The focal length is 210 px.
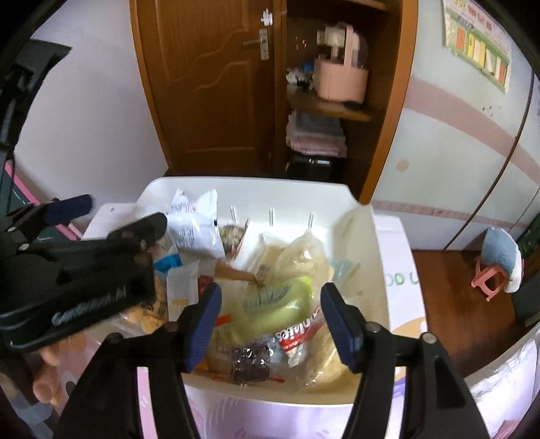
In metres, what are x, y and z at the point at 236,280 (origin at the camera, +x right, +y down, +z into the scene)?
(-0.039, 0.053, 0.226)

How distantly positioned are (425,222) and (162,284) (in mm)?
1140

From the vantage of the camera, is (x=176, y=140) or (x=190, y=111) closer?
(x=190, y=111)

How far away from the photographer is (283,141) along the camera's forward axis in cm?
125.2

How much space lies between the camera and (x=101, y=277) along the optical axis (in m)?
0.064

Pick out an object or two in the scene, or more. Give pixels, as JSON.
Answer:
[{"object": "green packet", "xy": [280, 307]}]

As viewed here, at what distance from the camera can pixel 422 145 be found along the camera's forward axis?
1.777 ft

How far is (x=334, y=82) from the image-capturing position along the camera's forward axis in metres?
0.561

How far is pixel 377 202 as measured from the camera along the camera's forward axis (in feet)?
2.613

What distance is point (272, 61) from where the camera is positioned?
33.37 inches

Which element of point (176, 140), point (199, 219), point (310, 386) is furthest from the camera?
point (176, 140)

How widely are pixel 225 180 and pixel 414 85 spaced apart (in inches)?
24.77

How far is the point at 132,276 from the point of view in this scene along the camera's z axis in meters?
0.076

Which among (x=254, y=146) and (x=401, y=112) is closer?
(x=401, y=112)

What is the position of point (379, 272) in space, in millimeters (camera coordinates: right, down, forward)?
(110, 39, 185)

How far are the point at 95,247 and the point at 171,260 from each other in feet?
0.595

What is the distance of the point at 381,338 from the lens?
0.214 feet

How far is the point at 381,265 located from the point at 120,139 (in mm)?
1331
